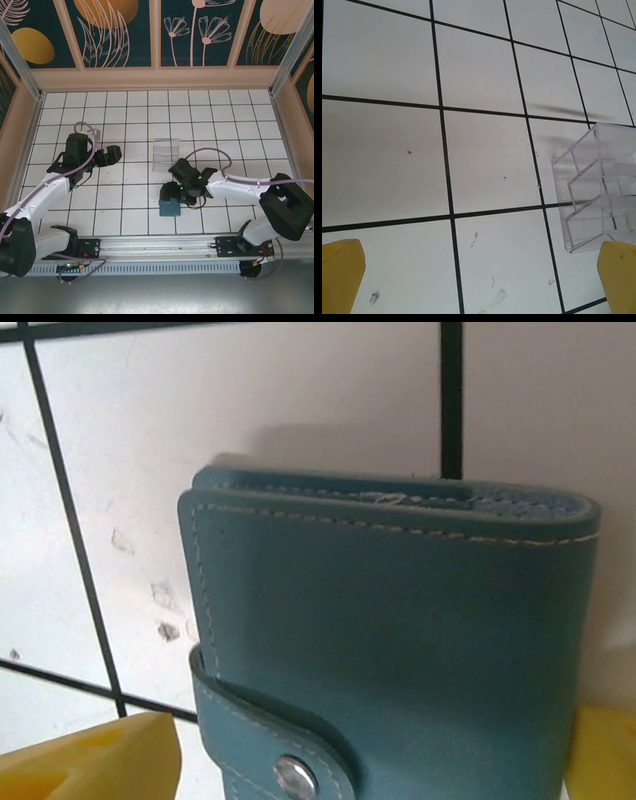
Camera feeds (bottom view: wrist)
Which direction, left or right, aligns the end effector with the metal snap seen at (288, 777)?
Left, judging by the image.

